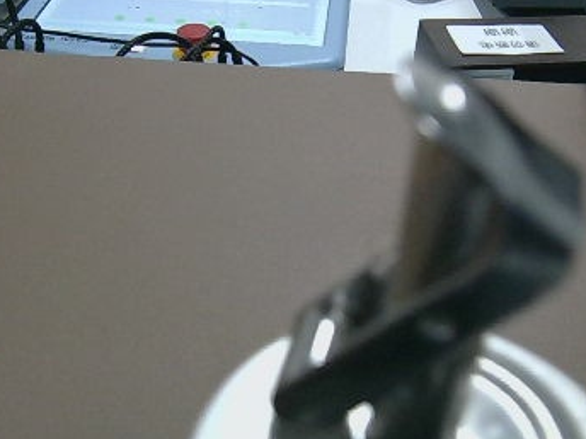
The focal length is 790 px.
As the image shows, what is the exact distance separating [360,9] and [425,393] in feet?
2.239

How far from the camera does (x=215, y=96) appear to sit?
465mm

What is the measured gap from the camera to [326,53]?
668mm

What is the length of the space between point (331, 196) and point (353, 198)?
0.011 m

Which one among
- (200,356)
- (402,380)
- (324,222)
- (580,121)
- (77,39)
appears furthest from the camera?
(77,39)

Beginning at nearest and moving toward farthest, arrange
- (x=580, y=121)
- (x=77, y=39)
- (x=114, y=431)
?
1. (x=114, y=431)
2. (x=580, y=121)
3. (x=77, y=39)

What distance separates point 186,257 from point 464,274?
0.706 feet

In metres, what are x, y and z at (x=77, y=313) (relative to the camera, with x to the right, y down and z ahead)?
(-0.089, 0.039, 0.324)

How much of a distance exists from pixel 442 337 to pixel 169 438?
0.489 ft

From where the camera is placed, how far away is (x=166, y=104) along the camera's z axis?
455mm

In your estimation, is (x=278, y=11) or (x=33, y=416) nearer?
(x=33, y=416)

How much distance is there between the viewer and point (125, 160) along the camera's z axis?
1.349 feet

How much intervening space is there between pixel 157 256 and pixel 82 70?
180mm

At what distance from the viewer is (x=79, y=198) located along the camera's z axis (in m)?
0.384

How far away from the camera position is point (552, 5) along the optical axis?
0.786 m

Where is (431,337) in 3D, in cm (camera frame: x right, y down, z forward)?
(2.9, 2.4, 16.2)

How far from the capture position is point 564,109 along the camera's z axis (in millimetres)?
468

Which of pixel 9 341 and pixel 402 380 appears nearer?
pixel 402 380

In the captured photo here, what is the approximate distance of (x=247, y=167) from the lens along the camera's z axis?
41.0cm

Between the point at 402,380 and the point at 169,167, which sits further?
the point at 169,167

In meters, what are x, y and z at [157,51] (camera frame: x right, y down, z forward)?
(-0.108, -0.134, 0.632)

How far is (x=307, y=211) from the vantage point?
1.256 feet

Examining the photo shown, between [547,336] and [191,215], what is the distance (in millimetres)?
170
